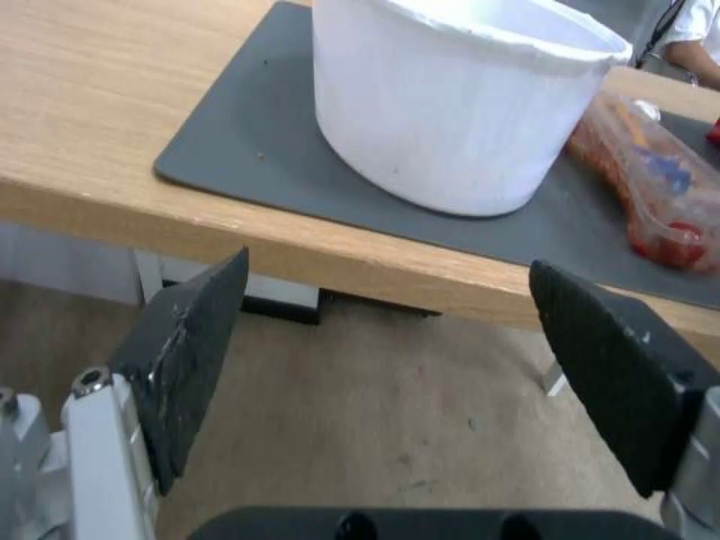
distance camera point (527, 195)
26.8 centimetres
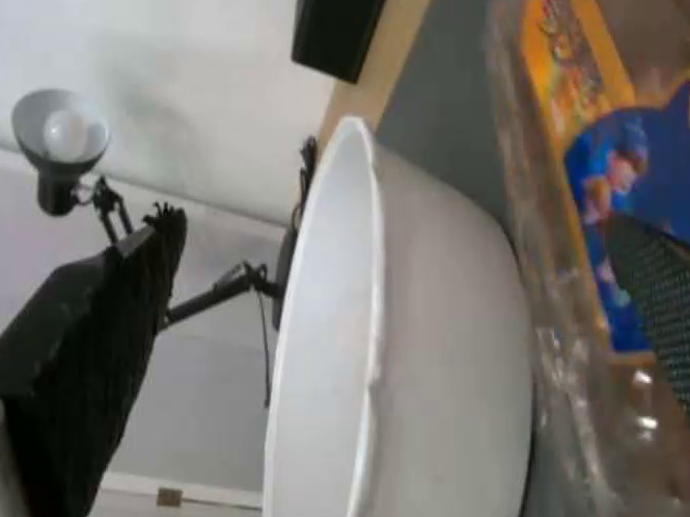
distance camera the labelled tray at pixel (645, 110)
19.5 centimetres
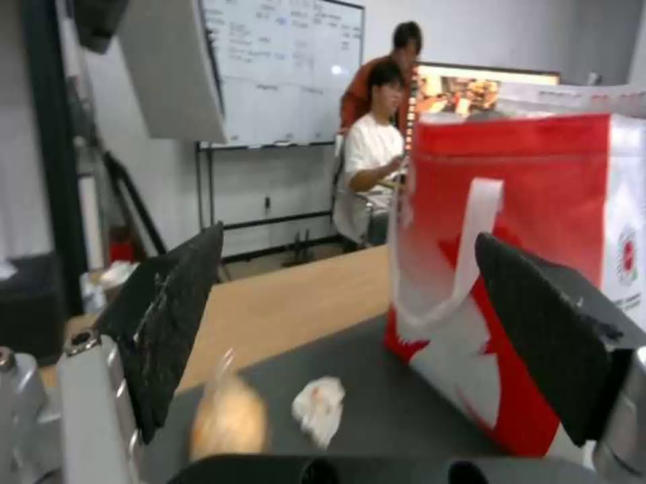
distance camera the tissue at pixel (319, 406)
40.2 centimetres
